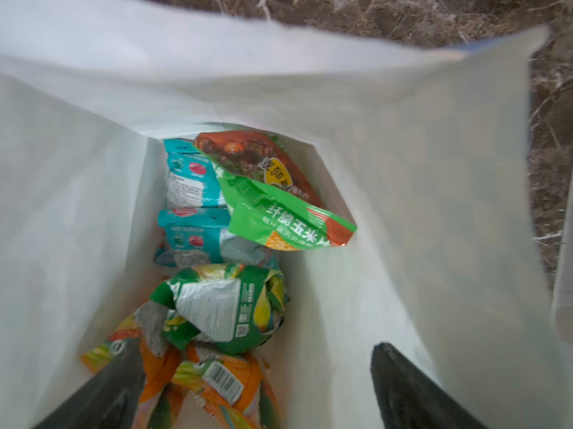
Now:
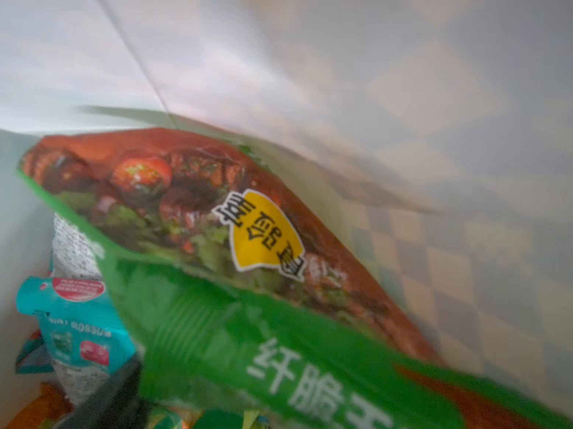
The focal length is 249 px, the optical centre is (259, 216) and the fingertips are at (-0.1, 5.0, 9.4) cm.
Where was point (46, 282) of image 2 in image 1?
[169, 210]
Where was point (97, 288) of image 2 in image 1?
[193, 211]
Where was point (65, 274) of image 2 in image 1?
[175, 208]
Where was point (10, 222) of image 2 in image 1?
[152, 182]
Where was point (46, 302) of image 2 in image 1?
[171, 219]
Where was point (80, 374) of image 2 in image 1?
[188, 255]
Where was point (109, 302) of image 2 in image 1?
[202, 214]
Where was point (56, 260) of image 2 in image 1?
[168, 202]
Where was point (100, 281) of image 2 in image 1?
[194, 208]
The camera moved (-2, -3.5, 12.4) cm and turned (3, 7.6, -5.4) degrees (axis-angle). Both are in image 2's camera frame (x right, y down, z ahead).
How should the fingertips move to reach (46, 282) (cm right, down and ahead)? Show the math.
Same point in image 1: (169, 210)
Lens distortion: small
Without the rotation = (169, 210) rotated by (-3, -7.6, 5.4) degrees = (130, 213)
Disparity in x = 130 - 46 = 84 px
Pixels from centre = 130 - 259 = -129 px
Depth = (focal length * move right - pixels from centre * move ahead) / disparity = (249 * (-2) - (-129) * 12.4) / 84 = (-498 - (-1599.6)) / 84 = 1101.6 / 84 = 13.1 cm
Right of the camera ≈ -11.2 cm
Down from the camera ≈ 3.3 cm
From the fingertips = (right, down, depth) - fingertips = (-11.2, 3.3, 13.1) - (-0.1, 5.0, 9.4) = (-11.1, -1.7, 3.7) cm
Between the fingers? no
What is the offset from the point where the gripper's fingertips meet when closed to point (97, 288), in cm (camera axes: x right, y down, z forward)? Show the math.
Same point in image 1: (193, 211)
Lens distortion: small
Without the rotation = (193, 211) rotated by (-3, -7.6, 5.4) degrees = (156, 216)
Disparity in y = 216 - 288 = -72 px
Pixels from centre = 216 - 216 = 0 px
Depth = (focal length * move down - pixels from centre * move ahead) / disparity = (249 * (-3.5) - 0 * 12.4) / (-72) = (-871.5 - 0) / (-72) = -871.5 / (-72) = 12.1 cm
Right of the camera ≈ -7.9 cm
Down from the camera ≈ 3.3 cm
From the fingertips = (right, down, depth) - fingertips = (-7.9, 3.3, 12.1) - (-0.1, 5.0, 9.4) = (-7.8, -1.7, 2.7) cm
Between the fingers? no
